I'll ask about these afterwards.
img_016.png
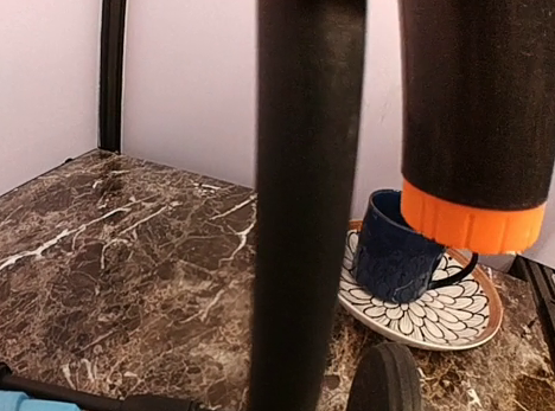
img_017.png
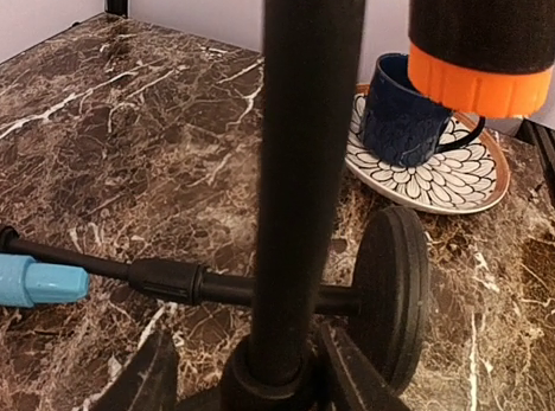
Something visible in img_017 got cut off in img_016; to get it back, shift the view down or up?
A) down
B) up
A
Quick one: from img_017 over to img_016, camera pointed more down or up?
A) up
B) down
A
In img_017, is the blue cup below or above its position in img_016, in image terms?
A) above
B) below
A
